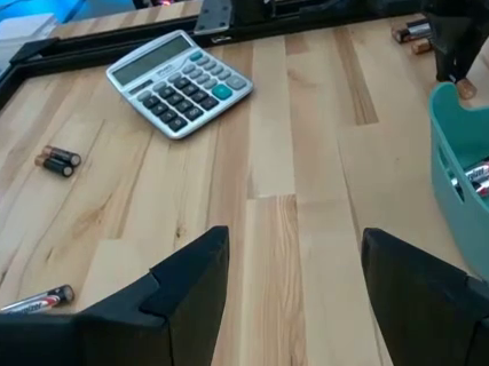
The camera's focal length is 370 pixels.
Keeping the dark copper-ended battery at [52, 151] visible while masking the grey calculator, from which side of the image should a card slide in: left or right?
right
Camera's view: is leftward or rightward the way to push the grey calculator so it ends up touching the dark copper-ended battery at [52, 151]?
leftward
